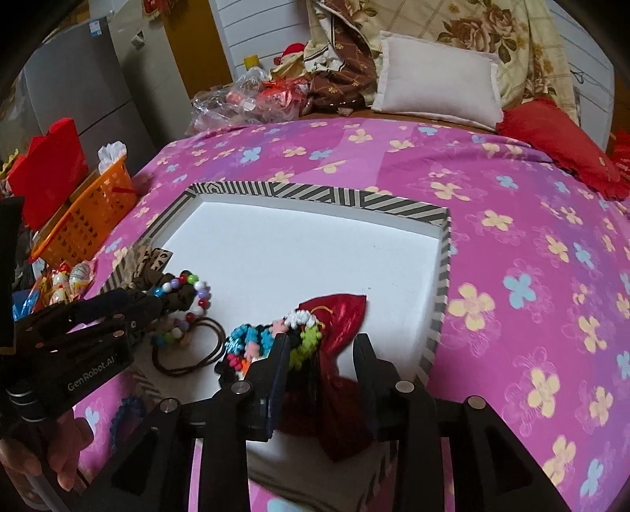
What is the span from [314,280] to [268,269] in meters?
0.046

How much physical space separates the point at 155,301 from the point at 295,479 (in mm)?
165

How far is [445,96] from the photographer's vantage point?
0.466 m

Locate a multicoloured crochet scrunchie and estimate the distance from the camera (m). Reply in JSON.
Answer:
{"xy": [256, 338], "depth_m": 0.158}

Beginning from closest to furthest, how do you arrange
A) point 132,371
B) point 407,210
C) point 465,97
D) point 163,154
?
point 132,371, point 407,210, point 465,97, point 163,154

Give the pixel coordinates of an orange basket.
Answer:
[91,212]

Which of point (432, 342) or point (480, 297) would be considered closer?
point (432, 342)

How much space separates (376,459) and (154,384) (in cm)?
18.6

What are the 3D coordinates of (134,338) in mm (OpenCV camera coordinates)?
(-179, 58, 185)

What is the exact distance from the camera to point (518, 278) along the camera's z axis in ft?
0.541

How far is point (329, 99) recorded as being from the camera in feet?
1.909

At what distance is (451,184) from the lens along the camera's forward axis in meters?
0.261

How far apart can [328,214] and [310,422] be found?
19.2 cm

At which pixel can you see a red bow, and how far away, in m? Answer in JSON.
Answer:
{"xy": [338, 310], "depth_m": 0.160}

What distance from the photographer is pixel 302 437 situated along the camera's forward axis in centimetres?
12.9

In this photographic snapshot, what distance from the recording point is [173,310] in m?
0.202

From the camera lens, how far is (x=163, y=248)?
0.277 metres

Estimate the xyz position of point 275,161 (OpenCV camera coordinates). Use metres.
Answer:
(-0.069, -0.200, 0.372)

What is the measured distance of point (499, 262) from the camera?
0.179 meters

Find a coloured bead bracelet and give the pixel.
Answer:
[202, 294]

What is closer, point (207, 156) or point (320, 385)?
point (320, 385)
